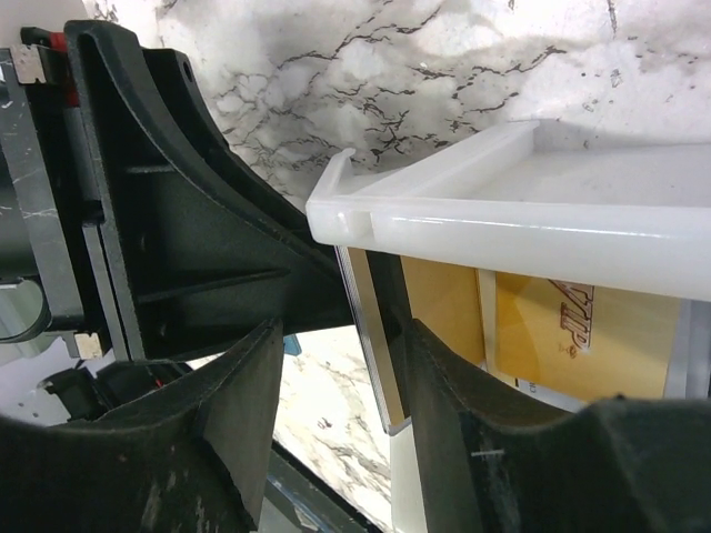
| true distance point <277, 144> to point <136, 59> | 102 millimetres |
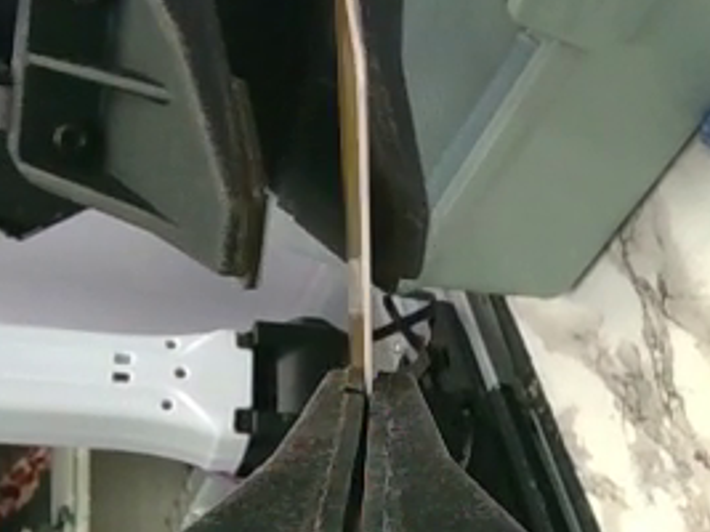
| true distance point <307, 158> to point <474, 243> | 305 millimetres |
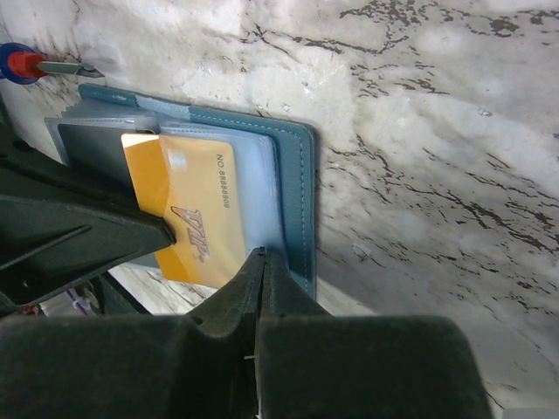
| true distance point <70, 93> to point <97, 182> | 89 millimetres |
